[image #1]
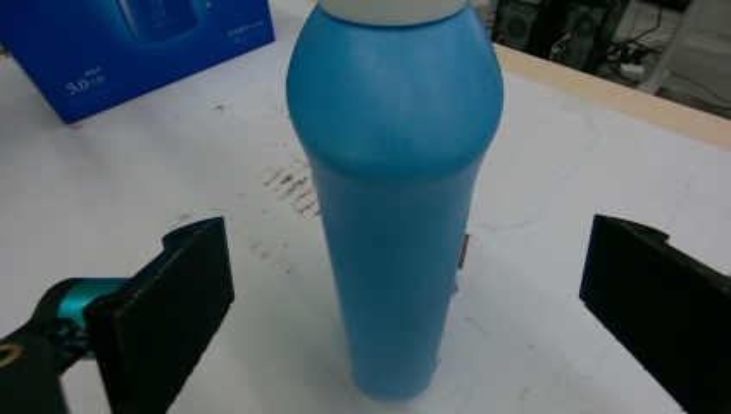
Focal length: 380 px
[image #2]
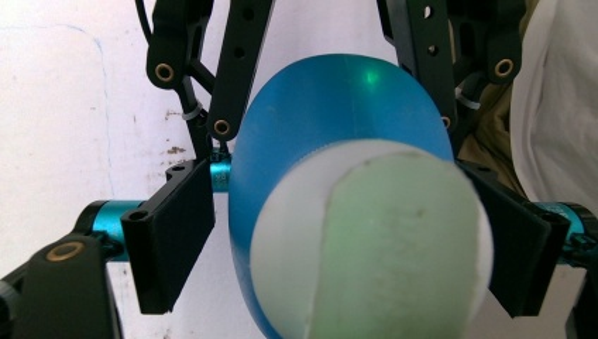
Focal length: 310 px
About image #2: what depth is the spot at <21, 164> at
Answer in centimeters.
28.3 centimeters.
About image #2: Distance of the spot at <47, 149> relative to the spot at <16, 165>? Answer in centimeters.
3.3 centimeters.
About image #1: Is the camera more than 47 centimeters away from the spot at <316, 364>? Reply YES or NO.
NO.
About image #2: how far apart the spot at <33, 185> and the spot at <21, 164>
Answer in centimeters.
2.2 centimeters.
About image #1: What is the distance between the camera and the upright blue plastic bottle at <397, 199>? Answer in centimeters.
8.2 centimeters.
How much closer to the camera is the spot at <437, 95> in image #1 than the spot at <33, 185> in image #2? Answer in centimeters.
21.0 centimeters.
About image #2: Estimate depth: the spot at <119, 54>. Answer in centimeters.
27.7 centimeters.
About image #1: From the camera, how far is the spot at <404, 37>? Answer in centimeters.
7.3 centimeters.
